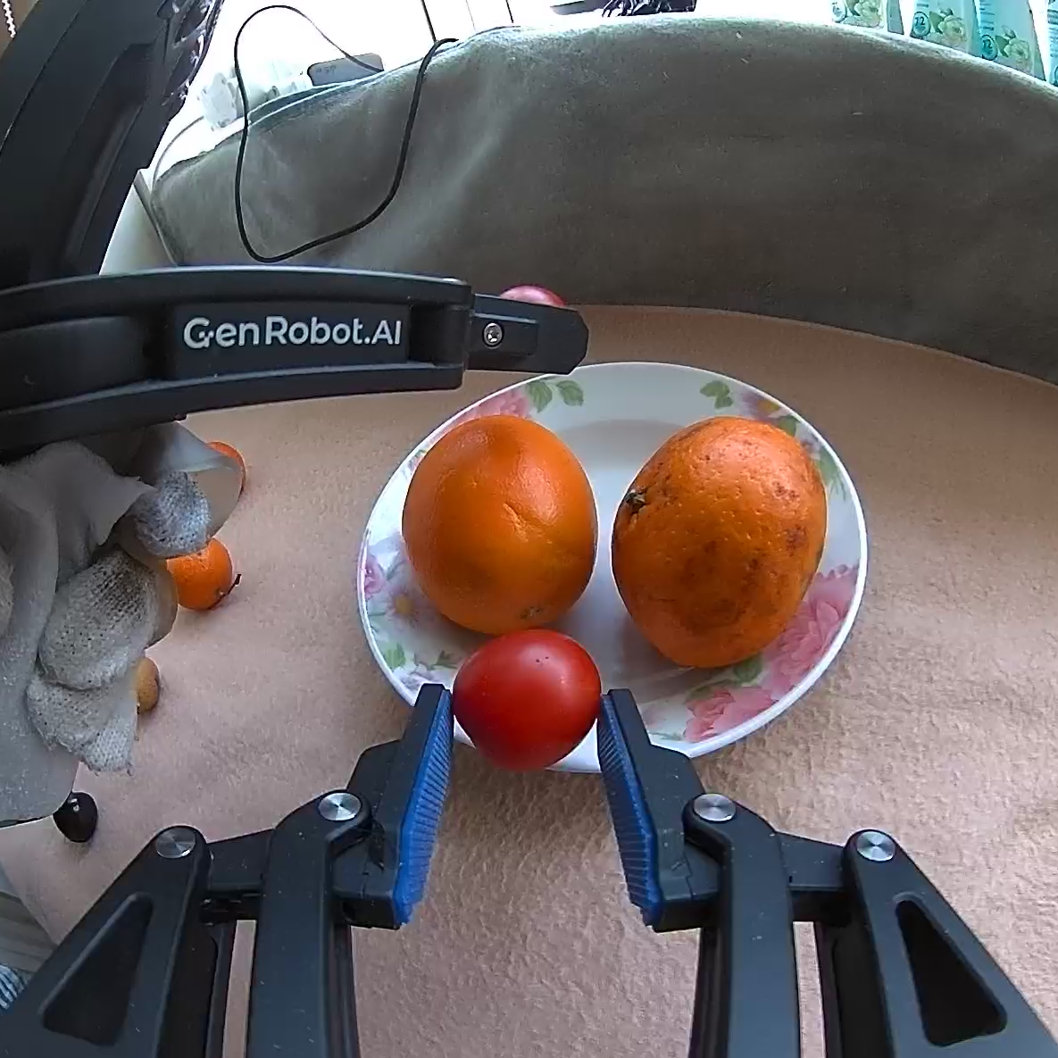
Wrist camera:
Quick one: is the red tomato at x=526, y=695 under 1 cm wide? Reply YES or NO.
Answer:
NO
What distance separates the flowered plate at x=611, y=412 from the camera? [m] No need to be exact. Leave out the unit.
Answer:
0.24
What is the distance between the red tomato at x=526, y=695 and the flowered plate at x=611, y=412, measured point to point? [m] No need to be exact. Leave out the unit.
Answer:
0.16
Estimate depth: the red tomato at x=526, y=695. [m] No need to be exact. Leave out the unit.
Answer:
0.11
